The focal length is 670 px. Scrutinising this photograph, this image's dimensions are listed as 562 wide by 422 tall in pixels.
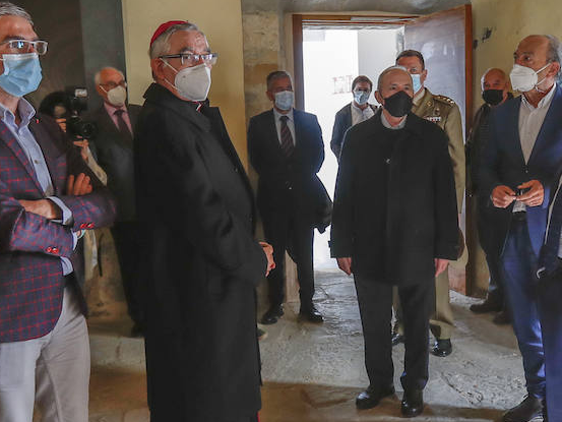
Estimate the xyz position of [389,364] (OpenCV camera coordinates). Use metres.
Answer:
(0.56, 0.78, 3.39)

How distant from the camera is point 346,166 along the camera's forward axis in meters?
3.35

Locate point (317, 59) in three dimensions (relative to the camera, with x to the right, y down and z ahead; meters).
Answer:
(0.82, -3.19, 14.06)

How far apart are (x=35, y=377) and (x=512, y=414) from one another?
2.07 meters

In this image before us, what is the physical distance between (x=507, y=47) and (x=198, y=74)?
129 inches

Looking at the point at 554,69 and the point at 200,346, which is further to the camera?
the point at 554,69

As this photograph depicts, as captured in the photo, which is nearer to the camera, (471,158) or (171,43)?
(171,43)

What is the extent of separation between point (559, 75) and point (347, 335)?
2.39 metres

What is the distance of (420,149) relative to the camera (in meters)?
3.12

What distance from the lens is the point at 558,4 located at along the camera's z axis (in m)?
4.05

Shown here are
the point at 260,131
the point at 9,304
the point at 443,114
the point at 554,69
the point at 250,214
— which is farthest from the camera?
the point at 260,131

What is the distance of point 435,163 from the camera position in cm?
314

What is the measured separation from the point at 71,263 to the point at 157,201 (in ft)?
1.05

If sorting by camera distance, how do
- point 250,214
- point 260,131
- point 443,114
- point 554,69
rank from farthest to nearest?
point 260,131, point 443,114, point 554,69, point 250,214

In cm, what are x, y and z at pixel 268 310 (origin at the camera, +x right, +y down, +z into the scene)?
(-7, 72, 494)

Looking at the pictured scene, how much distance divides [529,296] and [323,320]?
2.04 metres

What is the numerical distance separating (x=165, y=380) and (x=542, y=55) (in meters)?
2.12

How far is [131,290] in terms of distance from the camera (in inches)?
172

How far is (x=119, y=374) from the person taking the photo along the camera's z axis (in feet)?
13.4

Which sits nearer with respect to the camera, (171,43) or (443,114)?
(171,43)

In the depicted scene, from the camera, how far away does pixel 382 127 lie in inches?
127

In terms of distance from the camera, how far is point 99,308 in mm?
5173

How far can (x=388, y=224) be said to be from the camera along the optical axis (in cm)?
314
